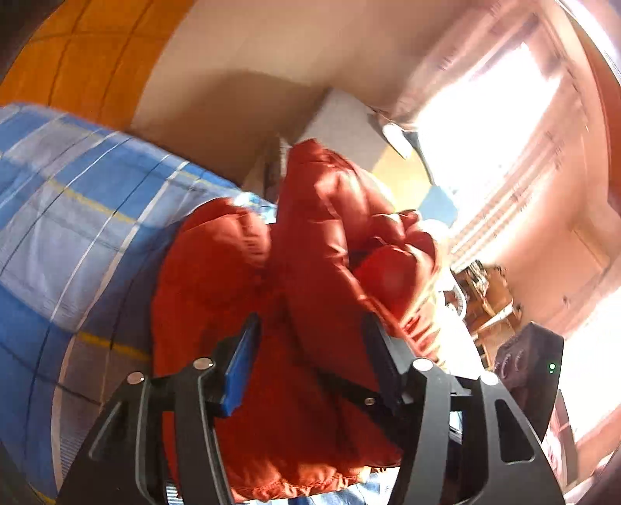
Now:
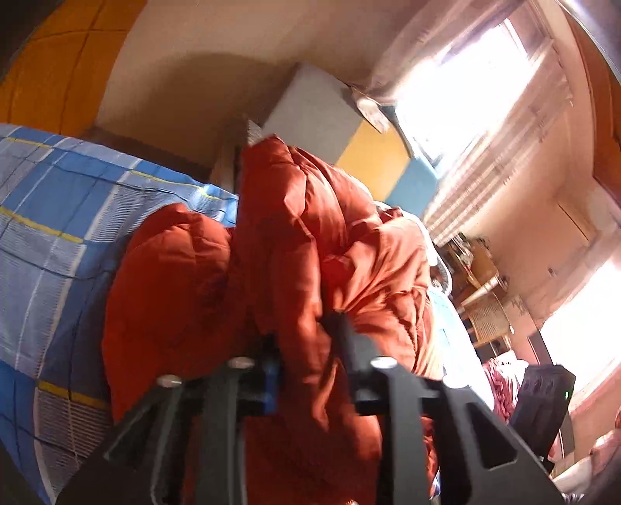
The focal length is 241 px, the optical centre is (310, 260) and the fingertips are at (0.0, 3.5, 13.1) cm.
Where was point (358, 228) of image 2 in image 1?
[382, 219]
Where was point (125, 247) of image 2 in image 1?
[177, 230]
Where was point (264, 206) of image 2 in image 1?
[301, 194]
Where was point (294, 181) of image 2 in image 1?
[328, 176]
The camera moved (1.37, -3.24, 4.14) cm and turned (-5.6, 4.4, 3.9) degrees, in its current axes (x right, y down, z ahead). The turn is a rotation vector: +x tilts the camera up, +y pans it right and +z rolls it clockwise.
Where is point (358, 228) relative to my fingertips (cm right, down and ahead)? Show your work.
In image 1: (382, 219)
Lens distortion: small
With the camera's turn undone = (382, 219) rotated by (5.6, -4.4, -3.9) degrees = (360, 191)
Disparity in y = 191 − 228 = -37 px
Pixels from centre = 191 − 260 = -69 px
Depth = (focal length × move down − pixels from centre × move ahead) ÷ disparity = (241 × (-3.24) − (-69) × 4.14) ÷ (-37) = (-780.84 − (-285.66)) ÷ (-37) = -495.18 ÷ (-37) = 13.4 cm
Right of the camera = (x − centre x) × depth ÷ focal length = (358 − 310) × 13.4 ÷ 241 = 2.7 cm
Down from the camera = (y − centre y) × depth ÷ focal length = (228 − 260) × 13.4 ÷ 241 = -1.8 cm
Offset = (right, down, depth) − fingertips = (2.7, -1.8, 13.4) − (0.0, 3.5, 13.1) = (2.7, -5.3, 0.3) cm
Is that point where the fingertips would close? no
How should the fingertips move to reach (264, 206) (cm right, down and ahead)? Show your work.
In image 1: (301, 194)
Lens distortion: small
With the camera's turn undone = (301, 194) rotated by (5.6, -4.4, -3.9) degrees = (276, 169)
Disparity in y = 169 − 206 = -37 px
Pixels from centre = 169 − 260 = -91 px
Depth = (focal length × move down − pixels from centre × move ahead) ÷ disparity = (241 × (-3.24) − (-91) × 4.14) ÷ (-37) = (-780.84 − (-376.74)) ÷ (-37) = -404.1 ÷ (-37) = 10.9 cm
Right of the camera = (x − centre x) × depth ÷ focal length = (264 − 310) × 10.9 ÷ 241 = -2.1 cm
Down from the camera = (y − centre y) × depth ÷ focal length = (206 − 260) × 10.9 ÷ 241 = -2.4 cm
Offset = (right, down, depth) − fingertips = (-2.1, -2.4, 10.9) − (0.0, 3.5, 13.1) = (-2.1, -5.9, -2.2) cm
Is that point where the fingertips would close? no
